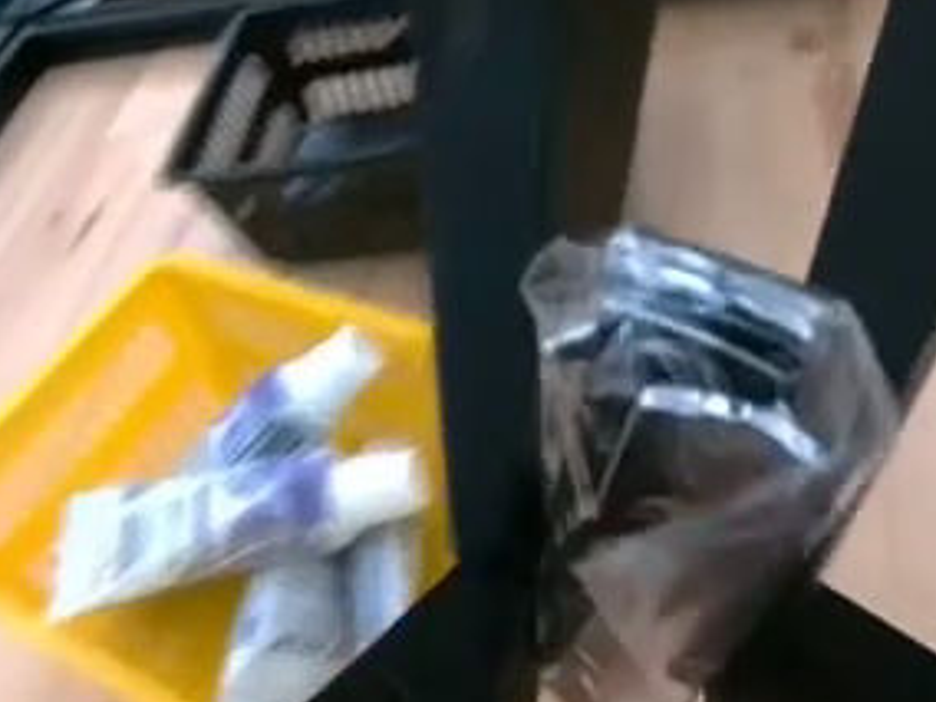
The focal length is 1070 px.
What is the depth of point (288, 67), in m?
0.430
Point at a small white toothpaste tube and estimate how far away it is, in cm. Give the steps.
Position in the image: (159, 535)
Opposite edges: (218, 473), (242, 569)
Apparent span = sqrt((242 - 218)^2 + (569 - 473)^2) = 99 px
Real span ≈ 2.5 cm
Depth = focal length * real span / apparent span = 1070 * 2.5 / 99 = 27.0 cm
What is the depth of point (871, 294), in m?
0.077
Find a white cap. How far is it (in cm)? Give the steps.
Position in the image: (327, 374)
Opposite edges: (292, 414), (357, 335)
Apparent span = sqrt((357 - 292)^2 + (414 - 335)^2) = 102 px
Real span ≈ 2.6 cm
Depth = focal length * real span / apparent span = 1070 * 2.6 / 102 = 27.3 cm
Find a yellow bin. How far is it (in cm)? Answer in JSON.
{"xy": [209, 321], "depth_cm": 32.2}
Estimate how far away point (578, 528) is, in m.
0.079
